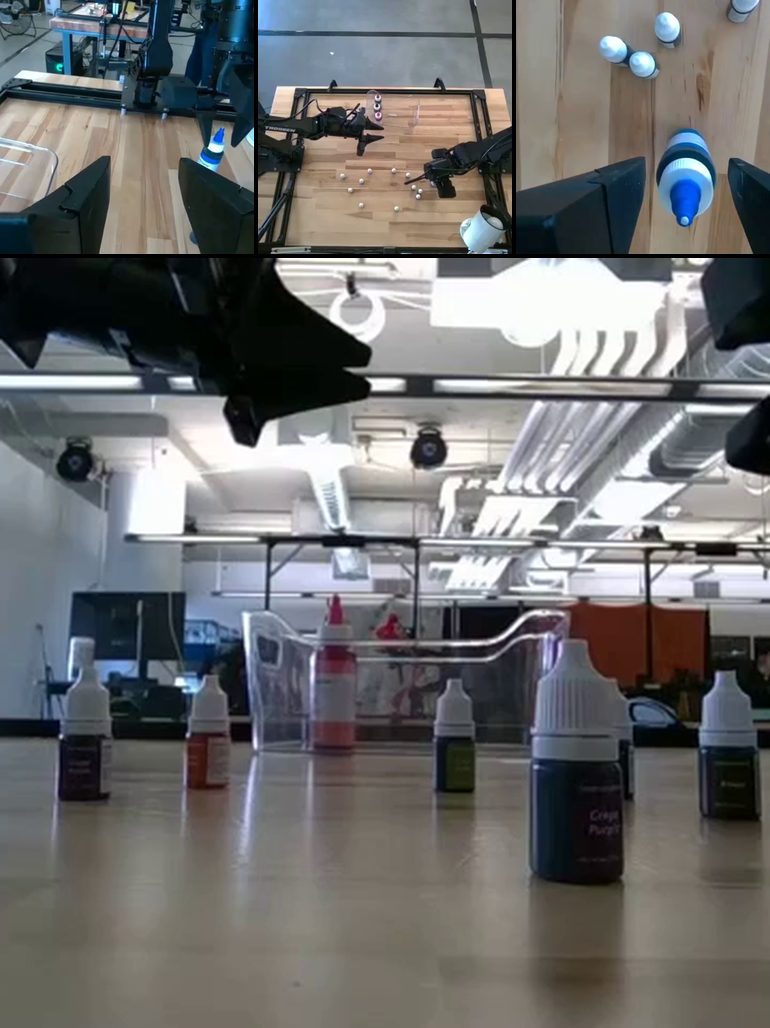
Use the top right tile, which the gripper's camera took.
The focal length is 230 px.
What's the horizontal offset of the blue-tipped bottle located at column 684, row 176 from the tool tip in this view in centimetres? -> Left: 0.3 cm
